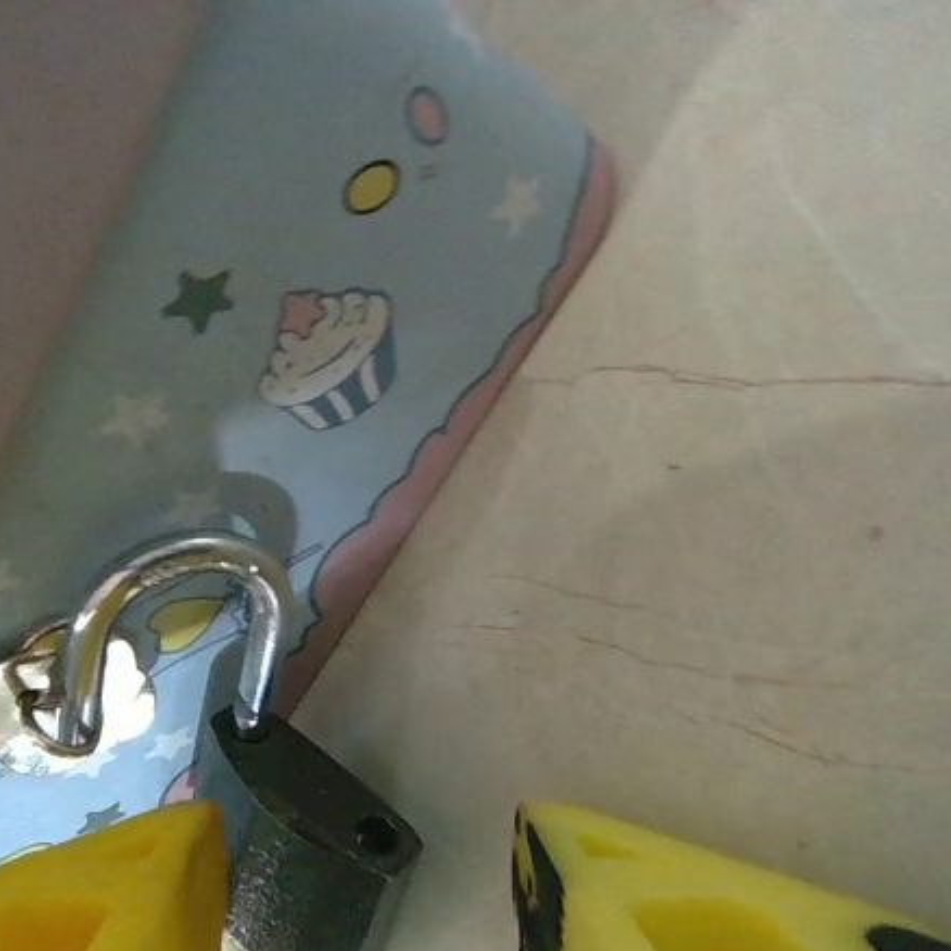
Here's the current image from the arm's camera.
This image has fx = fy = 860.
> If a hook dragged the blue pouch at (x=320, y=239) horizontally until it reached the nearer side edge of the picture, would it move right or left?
left
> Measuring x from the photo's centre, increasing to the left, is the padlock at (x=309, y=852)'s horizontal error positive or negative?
positive
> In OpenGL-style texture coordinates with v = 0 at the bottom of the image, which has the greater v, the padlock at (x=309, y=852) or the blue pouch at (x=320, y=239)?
the blue pouch
